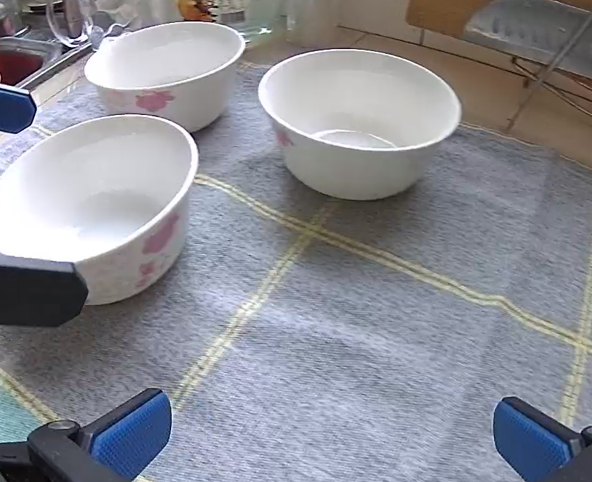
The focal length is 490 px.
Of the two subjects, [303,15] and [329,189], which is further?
[303,15]

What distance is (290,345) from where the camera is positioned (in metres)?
0.218

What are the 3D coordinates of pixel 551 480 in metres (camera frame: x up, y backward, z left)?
(-0.036, -0.063, -0.039)

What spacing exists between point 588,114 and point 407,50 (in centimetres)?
17.9

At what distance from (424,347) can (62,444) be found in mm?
173

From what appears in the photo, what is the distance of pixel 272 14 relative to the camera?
17.33 inches

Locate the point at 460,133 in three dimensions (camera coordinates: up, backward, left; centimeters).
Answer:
(7.7, -33.4, -11.4)

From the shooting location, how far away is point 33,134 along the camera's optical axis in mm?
346

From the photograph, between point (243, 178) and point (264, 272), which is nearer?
point (264, 272)

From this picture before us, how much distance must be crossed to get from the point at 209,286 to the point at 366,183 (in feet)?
0.311

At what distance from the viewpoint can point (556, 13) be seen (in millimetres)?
290

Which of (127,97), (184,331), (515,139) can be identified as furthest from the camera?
(515,139)

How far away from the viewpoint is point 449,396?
0.198 metres

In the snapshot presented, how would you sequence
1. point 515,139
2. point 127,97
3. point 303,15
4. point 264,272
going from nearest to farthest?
1. point 264,272
2. point 127,97
3. point 515,139
4. point 303,15

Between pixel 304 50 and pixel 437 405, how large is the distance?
0.349 m

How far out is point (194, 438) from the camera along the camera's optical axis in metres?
0.188

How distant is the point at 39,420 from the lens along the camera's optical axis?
0.187 metres

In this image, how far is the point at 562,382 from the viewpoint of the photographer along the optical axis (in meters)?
0.200

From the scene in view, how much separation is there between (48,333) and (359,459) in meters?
0.156

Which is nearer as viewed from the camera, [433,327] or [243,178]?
[433,327]

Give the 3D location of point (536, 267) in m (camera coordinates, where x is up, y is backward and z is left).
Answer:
(-0.013, -0.249, -0.130)

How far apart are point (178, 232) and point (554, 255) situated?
0.660 ft

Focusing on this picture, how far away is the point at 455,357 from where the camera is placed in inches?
8.34
